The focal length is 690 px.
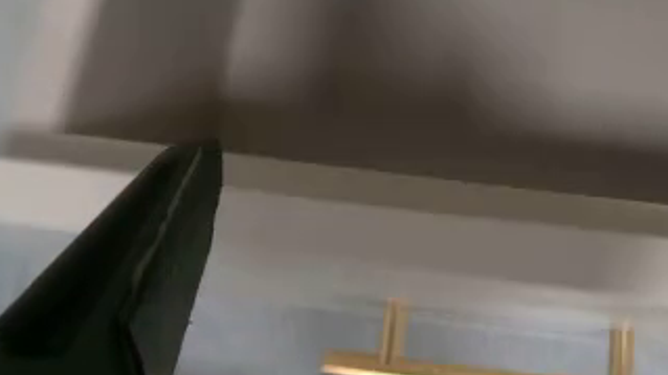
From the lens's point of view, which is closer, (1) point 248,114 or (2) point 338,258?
(2) point 338,258

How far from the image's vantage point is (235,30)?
1.317 feet

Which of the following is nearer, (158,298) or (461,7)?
(158,298)

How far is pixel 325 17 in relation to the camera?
0.400 metres

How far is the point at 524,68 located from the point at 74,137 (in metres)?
0.240

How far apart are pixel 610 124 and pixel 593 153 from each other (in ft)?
0.064

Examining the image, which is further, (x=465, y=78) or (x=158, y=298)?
(x=465, y=78)

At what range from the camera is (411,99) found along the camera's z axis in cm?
38.9

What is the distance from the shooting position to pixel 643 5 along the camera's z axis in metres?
0.372

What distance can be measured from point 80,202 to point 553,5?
281mm

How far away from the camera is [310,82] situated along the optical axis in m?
0.397

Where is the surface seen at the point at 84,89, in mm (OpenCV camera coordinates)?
(-92, -37, 270)

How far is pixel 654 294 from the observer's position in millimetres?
180

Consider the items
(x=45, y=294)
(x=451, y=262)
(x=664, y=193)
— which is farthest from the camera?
(x=664, y=193)

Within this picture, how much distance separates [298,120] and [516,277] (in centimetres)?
22.9

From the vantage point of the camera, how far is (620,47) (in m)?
0.372

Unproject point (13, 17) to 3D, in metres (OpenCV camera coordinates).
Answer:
(-0.145, -0.078, 0.334)

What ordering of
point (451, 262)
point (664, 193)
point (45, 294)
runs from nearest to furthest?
point (45, 294) < point (451, 262) < point (664, 193)

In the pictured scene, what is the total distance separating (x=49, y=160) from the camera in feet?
0.828

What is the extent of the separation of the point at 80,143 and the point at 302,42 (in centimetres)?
17.5

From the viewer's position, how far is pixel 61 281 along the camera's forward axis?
3.54 inches

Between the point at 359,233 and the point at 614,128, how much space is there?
0.763ft

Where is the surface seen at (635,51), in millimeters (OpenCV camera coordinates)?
(172, -78, 370)
